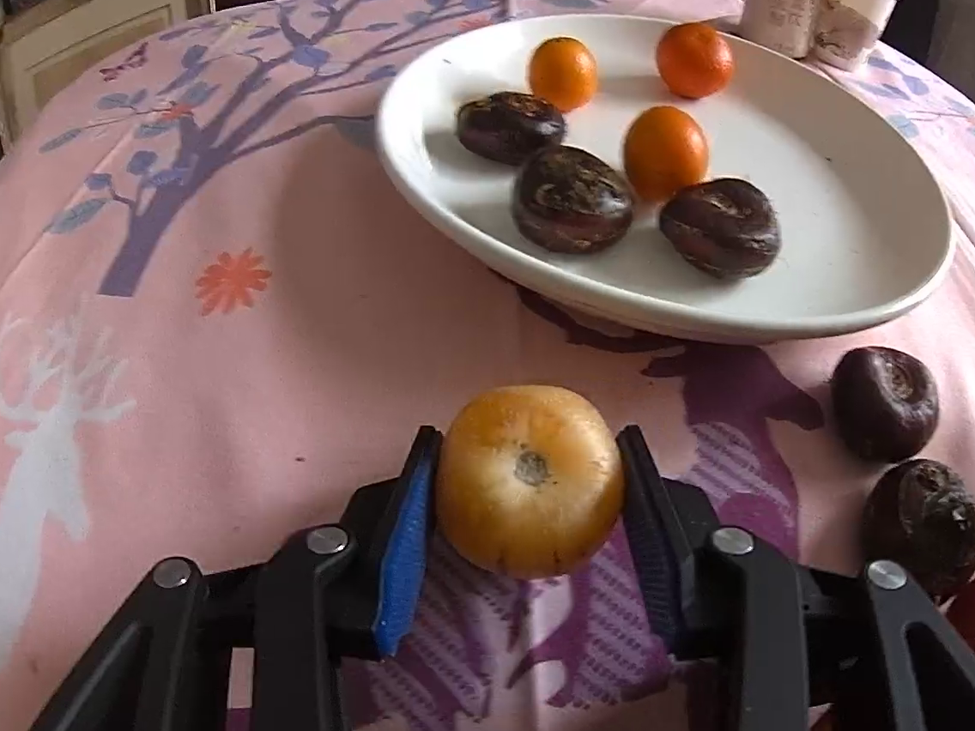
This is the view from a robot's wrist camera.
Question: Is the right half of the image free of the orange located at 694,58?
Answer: no

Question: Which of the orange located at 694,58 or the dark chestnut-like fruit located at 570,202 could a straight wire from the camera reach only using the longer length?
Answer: the orange

